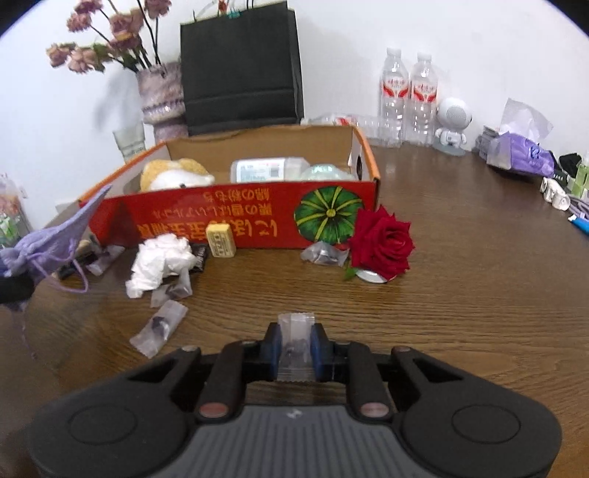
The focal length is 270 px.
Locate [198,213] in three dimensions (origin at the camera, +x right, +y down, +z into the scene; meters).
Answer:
(-0.091, -0.047, 0.241)

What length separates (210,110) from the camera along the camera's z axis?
514 millimetres

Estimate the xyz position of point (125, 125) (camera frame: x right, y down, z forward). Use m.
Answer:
(-0.548, -0.443, 0.669)

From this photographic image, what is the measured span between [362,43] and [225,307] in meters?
0.623

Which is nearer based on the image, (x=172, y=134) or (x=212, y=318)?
(x=212, y=318)

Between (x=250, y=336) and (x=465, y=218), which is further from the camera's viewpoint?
(x=465, y=218)

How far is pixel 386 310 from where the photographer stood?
200mm

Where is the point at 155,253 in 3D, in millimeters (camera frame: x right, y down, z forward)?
(-122, -9, 215)

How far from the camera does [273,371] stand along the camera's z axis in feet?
0.296

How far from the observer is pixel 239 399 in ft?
0.203

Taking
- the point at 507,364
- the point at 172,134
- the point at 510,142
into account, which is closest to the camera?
the point at 507,364

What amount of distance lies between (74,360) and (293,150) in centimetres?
40.7

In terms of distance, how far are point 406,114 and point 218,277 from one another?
0.544m

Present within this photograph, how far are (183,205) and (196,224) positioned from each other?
2.3 centimetres

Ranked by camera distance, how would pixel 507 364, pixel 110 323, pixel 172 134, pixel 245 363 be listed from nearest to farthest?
pixel 245 363
pixel 507 364
pixel 110 323
pixel 172 134

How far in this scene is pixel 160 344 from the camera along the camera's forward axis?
0.182 metres

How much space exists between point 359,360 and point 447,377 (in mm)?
30

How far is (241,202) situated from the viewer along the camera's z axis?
0.753 ft

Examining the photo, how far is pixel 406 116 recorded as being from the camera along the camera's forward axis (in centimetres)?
51.3

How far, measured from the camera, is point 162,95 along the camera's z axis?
49.5 cm

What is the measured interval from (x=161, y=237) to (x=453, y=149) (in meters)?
0.614

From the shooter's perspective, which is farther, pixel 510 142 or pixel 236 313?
pixel 510 142

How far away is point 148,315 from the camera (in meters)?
0.203
